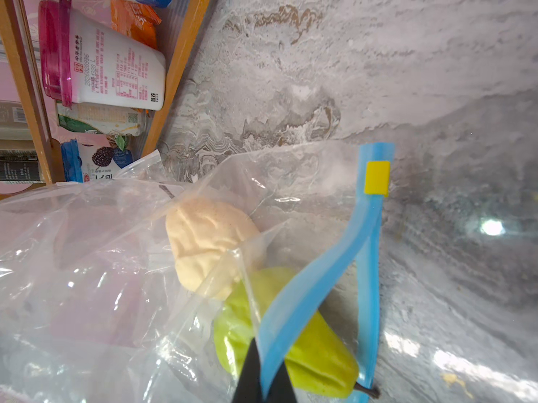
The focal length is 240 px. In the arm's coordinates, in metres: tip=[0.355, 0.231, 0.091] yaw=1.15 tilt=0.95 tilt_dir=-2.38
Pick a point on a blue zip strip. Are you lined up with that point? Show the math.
Blue zip strip: at (370, 263)
Where the gripper would land if lowered straight down: (368, 294)
Gap right in the picture ~ 0.001 m
Gap up in the picture ~ 0.018 m
Picture right, in the arm's axes = (cos(yaw), sin(yaw)) = (cos(1.15), sin(1.15)) = (0.408, 0.913)
Picture up, in the arm's axes = (-sin(yaw), cos(yaw)) = (-0.913, 0.408)
Move = gap right * picture right + gap up * picture up = 0.001 * (0.408, 0.913) + 0.018 * (-0.913, 0.408) = (-0.016, 0.008) m
Goal = tip + move = (0.355, 0.231) + (-0.016, 0.008) = (0.339, 0.239) m
Length of the move = sqrt((-0.016)**2 + 0.008**2) = 0.018 m
Lined up (within 0.02 m)? 0.018 < 0.02, so yes
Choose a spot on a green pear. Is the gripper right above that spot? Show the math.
Green pear: at (315, 357)
Where the gripper would land if lowered straight down: (368, 294)
Gap right in the picture ~ -0.011 m
Gap up in the picture ~ -0.030 m
Picture right, in the arm's axes = (cos(yaw), sin(yaw)) = (cos(1.15), sin(1.15)) = (0.408, 0.913)
Picture up, in the arm's axes = (-sin(yaw), cos(yaw)) = (-0.913, 0.408)
Move = gap right * picture right + gap up * picture up = -0.011 * (0.408, 0.913) + (-0.030) * (-0.913, 0.408) = (0.023, -0.022) m
Goal = tip + move = (0.355, 0.231) + (0.023, -0.022) = (0.378, 0.209) m
Length of the move = sqrt(0.023**2 + (-0.022)**2) = 0.032 m
Lined up (within 0.02 m)? 0.032 >= 0.02, so no
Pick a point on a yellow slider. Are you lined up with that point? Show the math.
Yellow slider: at (376, 177)
Where the gripper would land if lowered straight down: (368, 294)
Gap right in the picture ~ 0.009 m
Gap up in the picture ~ 0.063 m
Picture right, in the arm's axes = (cos(yaw), sin(yaw)) = (cos(1.15), sin(1.15)) = (0.408, 0.913)
Picture up, in the arm's axes = (-sin(yaw), cos(yaw)) = (-0.913, 0.408)
Move = gap right * picture right + gap up * picture up = 0.009 * (0.408, 0.913) + 0.063 * (-0.913, 0.408) = (-0.054, 0.034) m
Goal = tip + move = (0.355, 0.231) + (-0.054, 0.034) = (0.301, 0.265) m
Length of the move = sqrt((-0.054)**2 + 0.034**2) = 0.064 m
Lined up (within 0.02 m)? 0.064 >= 0.02, so no
